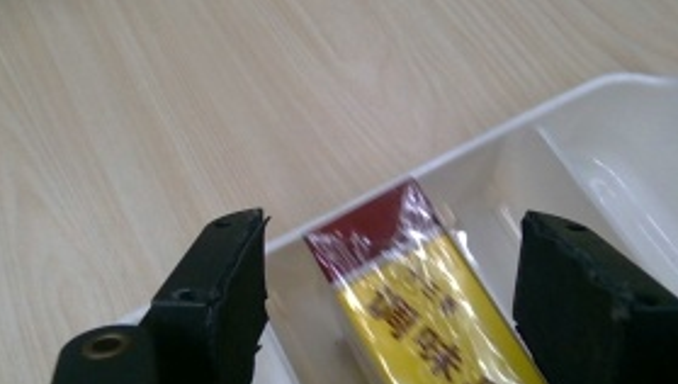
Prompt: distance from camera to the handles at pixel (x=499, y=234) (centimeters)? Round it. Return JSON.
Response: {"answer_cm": null}

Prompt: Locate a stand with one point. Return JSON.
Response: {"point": null}

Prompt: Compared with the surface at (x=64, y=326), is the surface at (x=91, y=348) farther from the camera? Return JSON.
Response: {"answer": false}

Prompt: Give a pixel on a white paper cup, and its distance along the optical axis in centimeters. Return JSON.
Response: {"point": null, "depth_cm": null}

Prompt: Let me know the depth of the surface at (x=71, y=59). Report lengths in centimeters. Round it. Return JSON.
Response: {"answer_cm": 27}

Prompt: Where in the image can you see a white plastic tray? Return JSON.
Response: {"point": [676, 147]}

